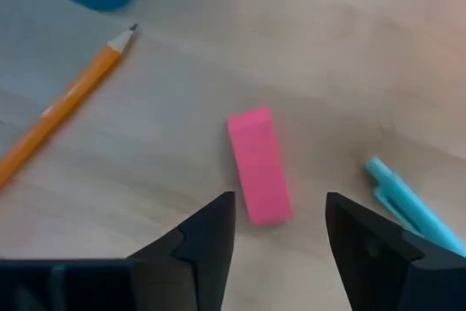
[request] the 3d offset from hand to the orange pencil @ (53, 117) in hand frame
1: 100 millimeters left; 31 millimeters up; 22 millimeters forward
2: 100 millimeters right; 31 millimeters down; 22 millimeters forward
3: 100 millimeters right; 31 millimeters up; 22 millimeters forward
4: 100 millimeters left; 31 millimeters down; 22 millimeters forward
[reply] 1
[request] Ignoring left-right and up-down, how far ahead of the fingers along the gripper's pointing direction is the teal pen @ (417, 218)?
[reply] 13 millimeters
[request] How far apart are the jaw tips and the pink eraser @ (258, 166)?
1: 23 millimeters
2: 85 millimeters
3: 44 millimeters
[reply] 1
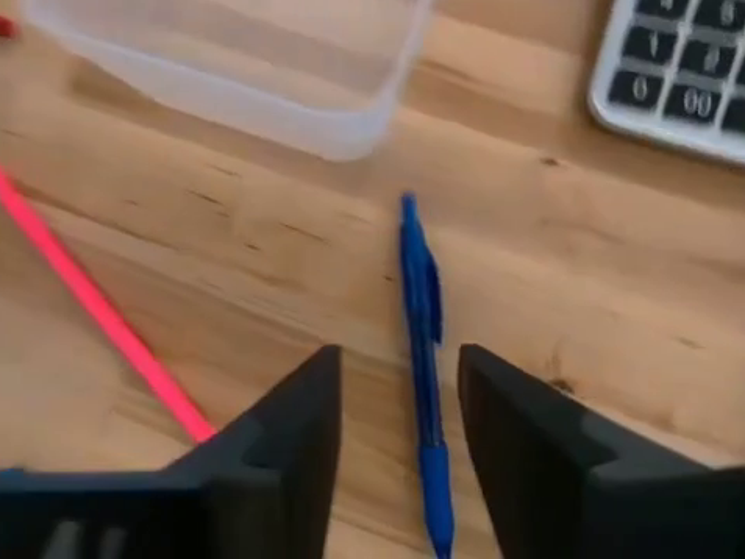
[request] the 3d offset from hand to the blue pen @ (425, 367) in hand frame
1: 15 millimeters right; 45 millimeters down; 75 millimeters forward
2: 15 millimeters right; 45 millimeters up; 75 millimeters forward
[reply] 1
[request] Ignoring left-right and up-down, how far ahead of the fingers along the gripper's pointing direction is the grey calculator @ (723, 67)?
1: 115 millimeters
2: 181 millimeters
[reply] 1
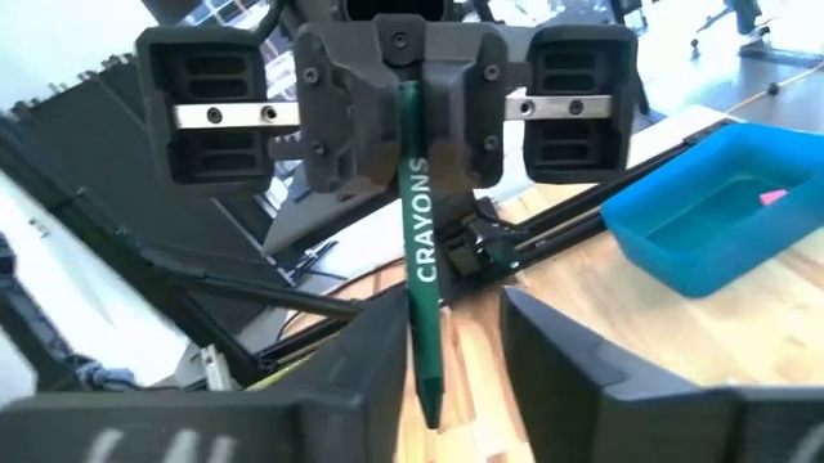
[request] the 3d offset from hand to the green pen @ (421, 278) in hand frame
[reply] 10 millimeters left; 6 millimeters up; 2 millimeters forward
